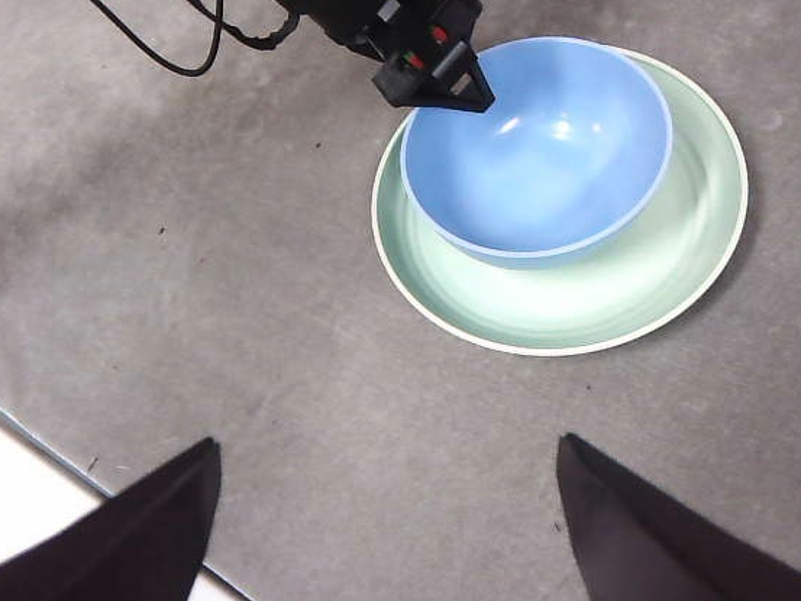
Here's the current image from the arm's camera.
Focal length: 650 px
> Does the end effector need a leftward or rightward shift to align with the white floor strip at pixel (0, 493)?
left
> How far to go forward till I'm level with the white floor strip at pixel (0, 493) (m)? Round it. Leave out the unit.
0.22
